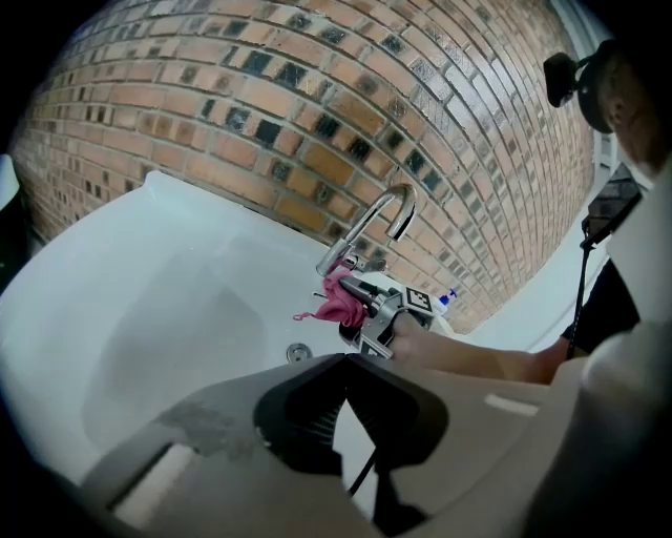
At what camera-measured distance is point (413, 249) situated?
0.446m

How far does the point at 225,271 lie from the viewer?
10.72 inches

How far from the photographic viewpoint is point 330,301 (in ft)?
0.945

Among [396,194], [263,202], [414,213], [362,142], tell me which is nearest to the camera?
[414,213]

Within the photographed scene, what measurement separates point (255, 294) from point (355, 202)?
29.5 centimetres

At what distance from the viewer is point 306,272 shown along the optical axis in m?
0.364

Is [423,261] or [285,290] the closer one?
[285,290]

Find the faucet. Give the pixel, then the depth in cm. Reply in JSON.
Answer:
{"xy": [361, 224], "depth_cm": 30.9}

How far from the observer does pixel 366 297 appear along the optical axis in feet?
0.916

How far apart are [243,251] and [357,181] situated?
0.943ft

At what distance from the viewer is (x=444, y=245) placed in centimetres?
44.4

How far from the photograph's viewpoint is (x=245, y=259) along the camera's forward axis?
30.0 centimetres

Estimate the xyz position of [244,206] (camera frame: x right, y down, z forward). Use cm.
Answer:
(-22.1, -15.4, 32.5)

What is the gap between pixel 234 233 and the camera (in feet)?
0.991

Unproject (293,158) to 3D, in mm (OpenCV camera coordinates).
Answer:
(-91, -231, 276)

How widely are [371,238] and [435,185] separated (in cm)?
21.5

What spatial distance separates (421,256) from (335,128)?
1.369 feet

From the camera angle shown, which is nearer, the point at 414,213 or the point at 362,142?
the point at 414,213

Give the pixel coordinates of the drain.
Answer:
[299,352]
